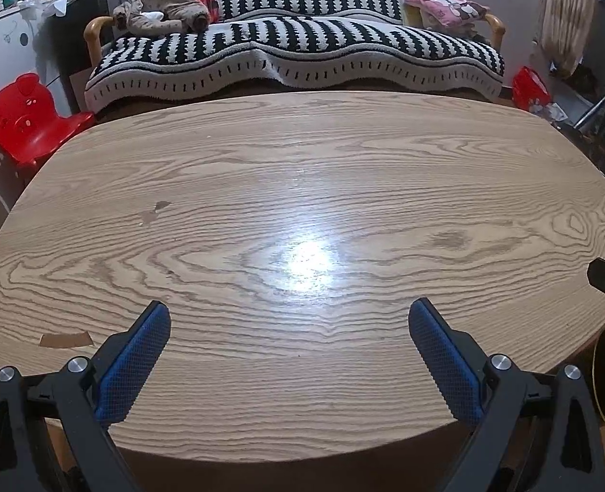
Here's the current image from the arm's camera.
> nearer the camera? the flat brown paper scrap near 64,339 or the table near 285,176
the flat brown paper scrap
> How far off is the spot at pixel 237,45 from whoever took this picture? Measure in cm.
74.6cm
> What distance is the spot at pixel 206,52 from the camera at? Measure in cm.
74.1cm
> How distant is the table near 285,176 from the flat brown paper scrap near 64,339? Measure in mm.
301mm
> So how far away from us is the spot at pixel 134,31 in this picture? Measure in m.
0.752m
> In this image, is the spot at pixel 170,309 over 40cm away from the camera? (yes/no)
no
